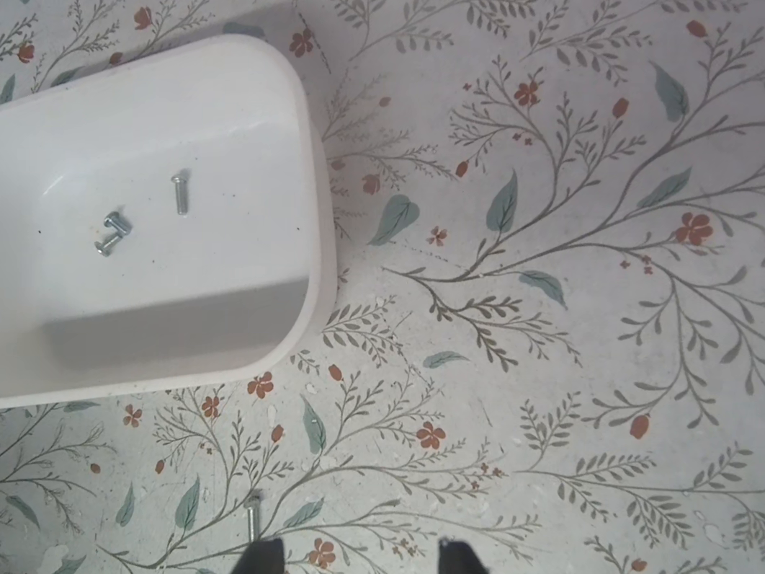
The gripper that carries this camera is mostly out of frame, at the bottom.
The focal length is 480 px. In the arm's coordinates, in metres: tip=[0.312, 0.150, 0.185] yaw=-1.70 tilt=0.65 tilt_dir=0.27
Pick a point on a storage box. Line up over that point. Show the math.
Storage box: at (315, 187)
Spot straight below the gripper: (452, 441)
Error right in the image ≈ -0.054 m
Error up in the image ≈ 0.114 m
Image right, in the arm's axes = (cos(yaw), sin(yaw)) = (cos(-1.70), sin(-1.70)) = (-0.129, -0.992)
Image up, in the arm's axes = (-sin(yaw), cos(yaw)) = (0.992, -0.129)
Move = error right × image right + error up × image up = -0.054 × (-0.129, -0.992) + 0.114 × (0.992, -0.129) = (0.120, 0.039) m
New position = tip + move = (0.312, 0.150) + (0.120, 0.039) = (0.432, 0.189) m
Distance to move = √(0.120² + 0.039²) = 0.126 m
Lined up before the move (within 0.02 m)? 0.126 ≥ 0.02, so no
